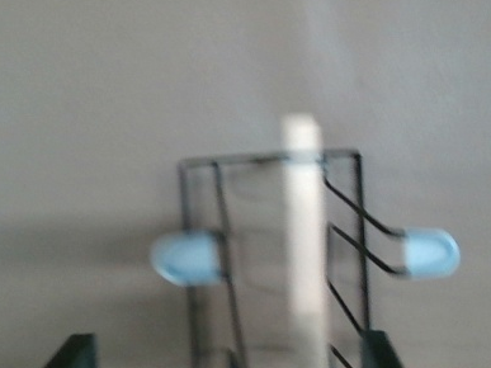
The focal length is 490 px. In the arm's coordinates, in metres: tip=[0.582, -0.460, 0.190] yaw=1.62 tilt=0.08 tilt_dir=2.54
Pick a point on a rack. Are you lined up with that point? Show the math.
Rack: pixel (270, 268)
Where the gripper would land: (235, 236)
Error right in the picture ≈ 0.026 m
Error up in the picture ≈ -0.023 m
Picture right, in the arm's axes = (cos(yaw), sin(yaw)) = (cos(1.62), sin(1.62)) = (-0.049, 0.999)
Picture up, in the arm's axes = (-sin(yaw), cos(yaw)) = (-0.999, -0.049)
Move = error right × picture right + error up × picture up = 0.026 × (-0.049, 0.999) + (-0.023) × (-0.999, -0.049) = (0.022, 0.027) m
Target = tip + move = (0.582, -0.460) + (0.022, 0.027) = (0.604, -0.433) m
Length of the move = √(0.022² + 0.027²) = 0.035 m
Lined up (within 0.02 m)? 0.035 ≥ 0.02, so no
